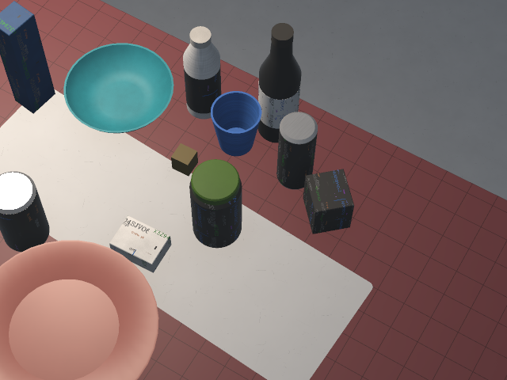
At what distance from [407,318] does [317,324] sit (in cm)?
12.6

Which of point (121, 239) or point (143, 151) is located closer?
point (121, 239)

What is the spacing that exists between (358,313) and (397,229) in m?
0.145

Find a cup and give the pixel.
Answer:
(236, 118)

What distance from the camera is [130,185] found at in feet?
5.020

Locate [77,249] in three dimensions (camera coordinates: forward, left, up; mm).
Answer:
(1461, 249, -84)

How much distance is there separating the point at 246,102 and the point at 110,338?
0.398 m

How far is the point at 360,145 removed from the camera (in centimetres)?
157.0

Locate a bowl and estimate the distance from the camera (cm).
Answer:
(118, 88), 161.2 cm

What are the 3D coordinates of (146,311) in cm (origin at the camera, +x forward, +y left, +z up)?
(141.6, 14.7, -16.6)

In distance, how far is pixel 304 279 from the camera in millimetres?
1457

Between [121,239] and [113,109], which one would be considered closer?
[121,239]

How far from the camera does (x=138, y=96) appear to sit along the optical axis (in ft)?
5.264

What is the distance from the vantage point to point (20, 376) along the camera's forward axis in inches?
54.12

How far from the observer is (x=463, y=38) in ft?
8.097

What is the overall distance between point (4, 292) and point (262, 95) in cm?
45.5

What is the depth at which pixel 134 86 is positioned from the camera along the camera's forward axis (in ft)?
5.295

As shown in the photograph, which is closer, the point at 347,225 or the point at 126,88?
the point at 347,225

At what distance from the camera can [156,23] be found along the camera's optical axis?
2480mm
